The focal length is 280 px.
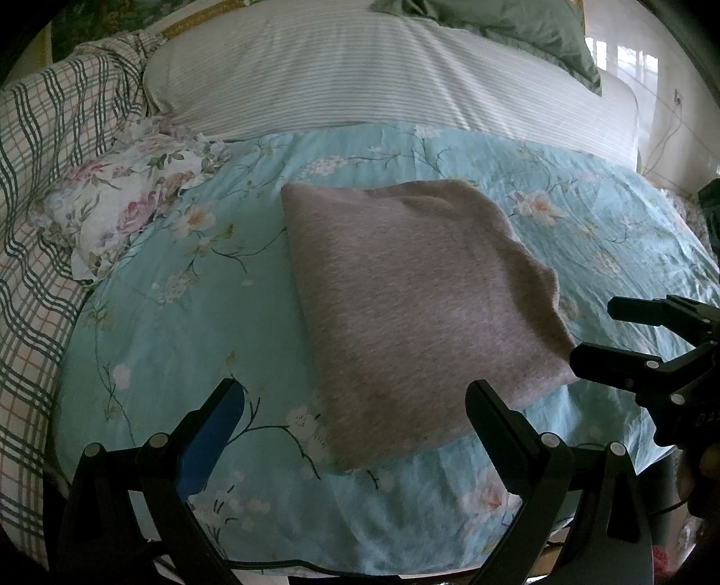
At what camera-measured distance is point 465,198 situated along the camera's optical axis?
28.7cm

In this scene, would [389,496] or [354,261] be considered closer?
[389,496]

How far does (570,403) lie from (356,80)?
654 mm

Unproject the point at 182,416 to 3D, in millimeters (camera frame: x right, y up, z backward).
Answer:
(-148, -99, -193)

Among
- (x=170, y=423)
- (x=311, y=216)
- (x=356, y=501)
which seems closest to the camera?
(x=356, y=501)

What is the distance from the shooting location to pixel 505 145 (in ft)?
1.615

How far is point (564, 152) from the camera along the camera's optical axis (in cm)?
49.3

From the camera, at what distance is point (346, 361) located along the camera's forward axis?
17.7 centimetres

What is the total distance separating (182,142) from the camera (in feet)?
1.400

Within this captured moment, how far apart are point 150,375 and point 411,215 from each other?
0.317m

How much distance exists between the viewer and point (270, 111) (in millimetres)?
502

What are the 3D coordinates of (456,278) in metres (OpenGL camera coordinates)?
(0.082, 0.019, -0.212)

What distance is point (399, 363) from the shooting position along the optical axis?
17.6 centimetres

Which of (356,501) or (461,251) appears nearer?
(356,501)

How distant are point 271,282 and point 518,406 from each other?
0.253 m

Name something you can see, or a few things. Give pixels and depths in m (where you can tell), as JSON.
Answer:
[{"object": "light blue floral sheet", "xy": [189, 315], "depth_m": 0.264}, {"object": "plaid blanket", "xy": [40, 189]}, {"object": "striped white pillow", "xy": [360, 76], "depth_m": 0.451}, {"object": "green pillow", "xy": [508, 22]}, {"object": "tiled floor", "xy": [665, 112]}, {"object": "pinkish-grey garment", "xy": [418, 306], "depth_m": 0.197}]

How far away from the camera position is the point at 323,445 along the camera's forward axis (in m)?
0.179

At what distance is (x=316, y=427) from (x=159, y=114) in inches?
27.44
